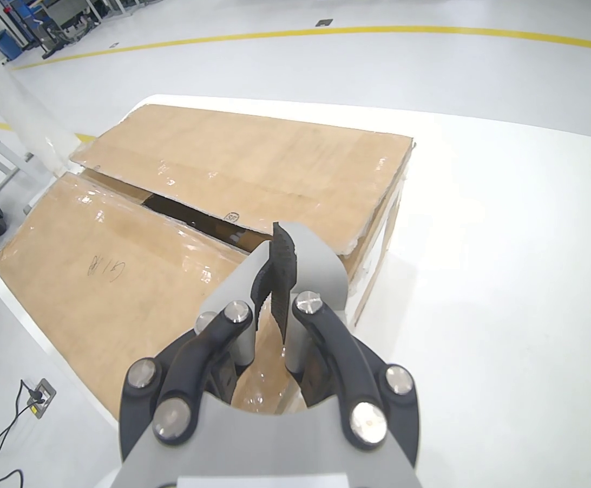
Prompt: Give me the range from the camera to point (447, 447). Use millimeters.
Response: Maybe 221 mm.

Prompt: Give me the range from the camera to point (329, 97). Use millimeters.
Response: That's 1468 mm.

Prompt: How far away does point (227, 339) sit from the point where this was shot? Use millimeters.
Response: Approximately 78 mm.

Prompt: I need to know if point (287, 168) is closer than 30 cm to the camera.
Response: yes

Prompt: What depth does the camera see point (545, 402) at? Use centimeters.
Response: 22.1 cm from the camera.

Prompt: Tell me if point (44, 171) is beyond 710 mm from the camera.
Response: yes

